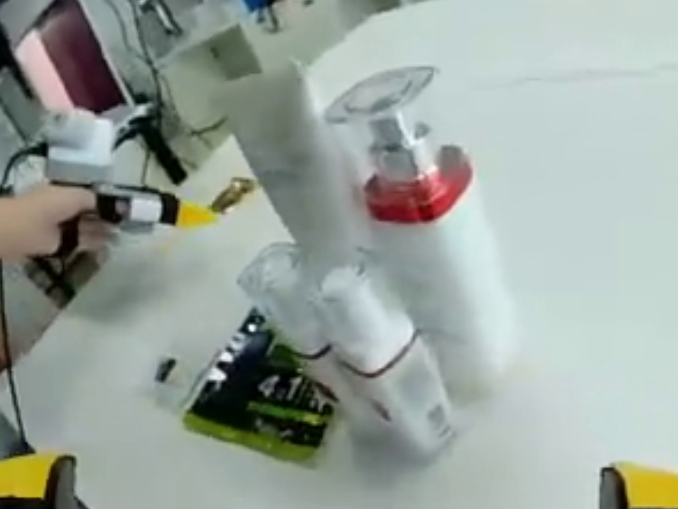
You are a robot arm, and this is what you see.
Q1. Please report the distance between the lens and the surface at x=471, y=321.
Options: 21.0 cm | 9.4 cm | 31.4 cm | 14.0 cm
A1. 21.0 cm

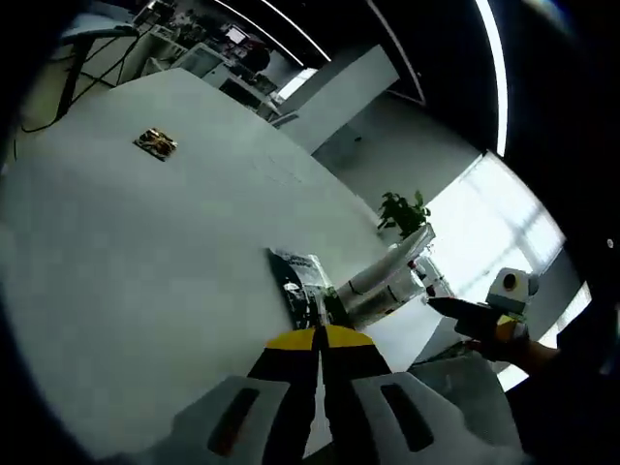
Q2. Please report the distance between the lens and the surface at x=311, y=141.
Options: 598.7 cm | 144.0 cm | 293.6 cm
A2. 293.6 cm

